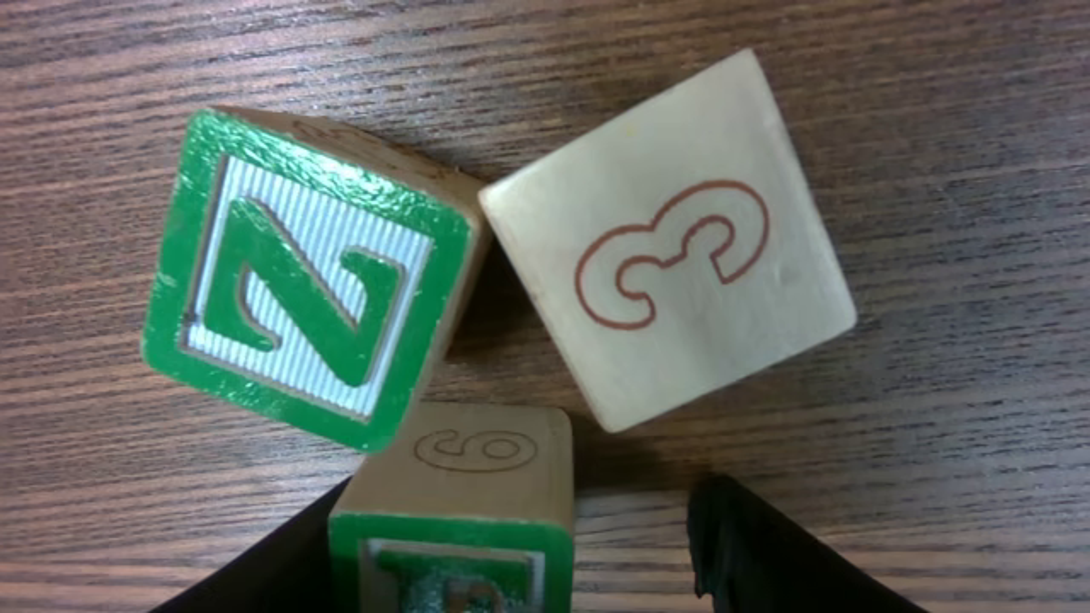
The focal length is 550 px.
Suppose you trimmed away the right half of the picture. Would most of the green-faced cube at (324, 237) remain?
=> yes
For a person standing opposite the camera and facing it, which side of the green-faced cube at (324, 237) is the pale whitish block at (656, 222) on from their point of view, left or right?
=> left
